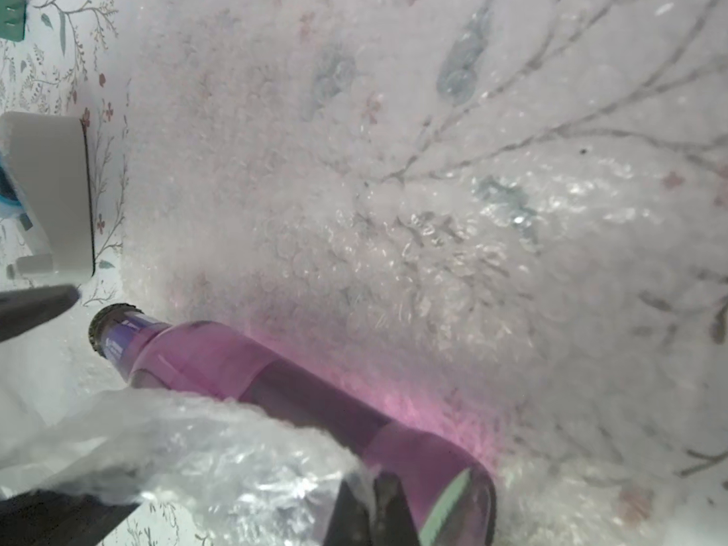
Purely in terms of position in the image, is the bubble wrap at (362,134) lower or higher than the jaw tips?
higher
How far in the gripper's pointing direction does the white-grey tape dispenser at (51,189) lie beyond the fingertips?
~23.9 centimeters
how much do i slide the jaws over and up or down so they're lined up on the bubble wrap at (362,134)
left 0.5 centimeters / up 5.0 centimeters
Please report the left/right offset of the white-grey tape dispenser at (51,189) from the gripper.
left 23.4 centimeters
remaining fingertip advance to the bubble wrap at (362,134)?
~10.1 centimeters
